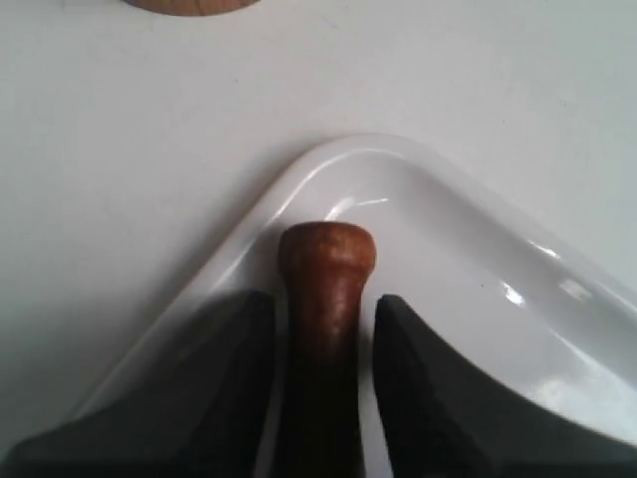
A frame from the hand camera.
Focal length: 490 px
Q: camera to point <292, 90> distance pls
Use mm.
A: 147 millimeters
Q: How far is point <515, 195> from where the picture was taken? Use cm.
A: 14.8 centimeters
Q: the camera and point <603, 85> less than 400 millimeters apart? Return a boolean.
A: true
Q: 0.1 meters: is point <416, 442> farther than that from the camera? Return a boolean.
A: false
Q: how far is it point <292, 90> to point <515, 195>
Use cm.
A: 7.4 centimeters
